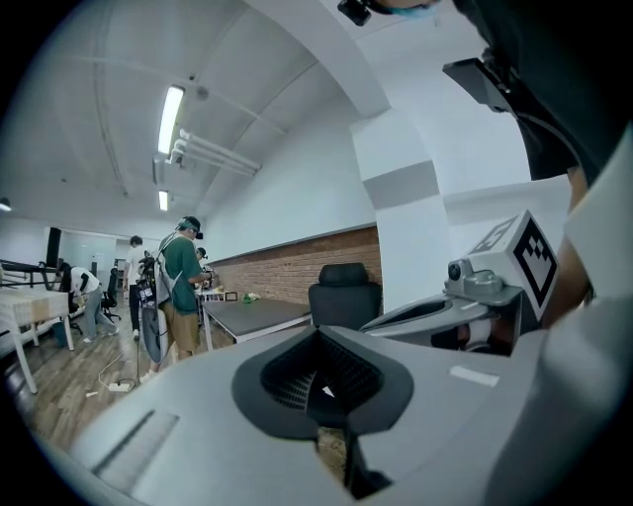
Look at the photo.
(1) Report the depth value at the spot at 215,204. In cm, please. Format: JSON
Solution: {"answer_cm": 375}
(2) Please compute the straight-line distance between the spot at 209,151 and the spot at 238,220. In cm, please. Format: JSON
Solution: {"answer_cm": 123}
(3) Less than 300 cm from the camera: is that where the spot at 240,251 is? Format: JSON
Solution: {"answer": true}
